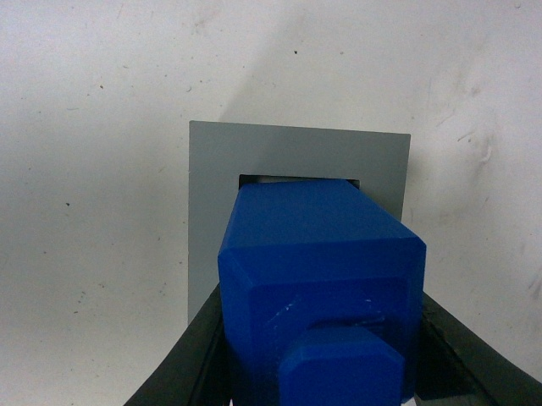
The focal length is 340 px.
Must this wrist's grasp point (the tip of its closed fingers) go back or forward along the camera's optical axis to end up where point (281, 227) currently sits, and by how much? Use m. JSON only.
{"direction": "back", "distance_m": 0.017}

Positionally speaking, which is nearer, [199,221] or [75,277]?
[199,221]

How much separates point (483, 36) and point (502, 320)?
7.94 inches

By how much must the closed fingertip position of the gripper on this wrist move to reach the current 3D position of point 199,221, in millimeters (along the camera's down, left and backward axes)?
(-17, 37, -38)

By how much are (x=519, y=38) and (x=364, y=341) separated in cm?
24.9

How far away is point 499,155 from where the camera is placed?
0.228m

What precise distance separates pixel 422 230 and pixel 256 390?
0.639ft

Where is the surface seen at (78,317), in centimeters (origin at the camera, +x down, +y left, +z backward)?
(7.3, 12.7, -21.9)

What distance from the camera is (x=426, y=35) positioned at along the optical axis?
8.24 inches

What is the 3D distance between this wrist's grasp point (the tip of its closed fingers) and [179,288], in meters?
0.143

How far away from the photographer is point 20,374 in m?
0.222

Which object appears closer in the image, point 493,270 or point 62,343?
point 62,343

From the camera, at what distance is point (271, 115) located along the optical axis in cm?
20.9

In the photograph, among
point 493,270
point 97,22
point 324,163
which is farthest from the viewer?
point 493,270

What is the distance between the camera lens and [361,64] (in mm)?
208

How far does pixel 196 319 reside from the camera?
0.258ft

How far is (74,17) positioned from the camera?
189 mm

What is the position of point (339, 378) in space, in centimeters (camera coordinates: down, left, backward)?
(3.1, -1.2, -6.1)

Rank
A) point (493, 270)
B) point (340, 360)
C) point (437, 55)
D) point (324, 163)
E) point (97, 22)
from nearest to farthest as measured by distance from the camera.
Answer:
point (340, 360) < point (324, 163) < point (97, 22) < point (437, 55) < point (493, 270)

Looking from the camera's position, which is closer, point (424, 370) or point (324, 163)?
point (424, 370)

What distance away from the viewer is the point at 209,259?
0.141 meters

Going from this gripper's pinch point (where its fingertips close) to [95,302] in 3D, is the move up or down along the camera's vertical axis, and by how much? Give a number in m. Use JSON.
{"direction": "down", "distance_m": 0.040}

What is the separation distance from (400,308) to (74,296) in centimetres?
21.6

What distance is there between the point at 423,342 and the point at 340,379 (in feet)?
0.092

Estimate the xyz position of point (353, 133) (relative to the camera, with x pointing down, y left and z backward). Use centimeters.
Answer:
(-3.0, -3.3, -13.8)

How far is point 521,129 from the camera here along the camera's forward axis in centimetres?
22.7

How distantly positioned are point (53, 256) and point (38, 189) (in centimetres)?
4.3
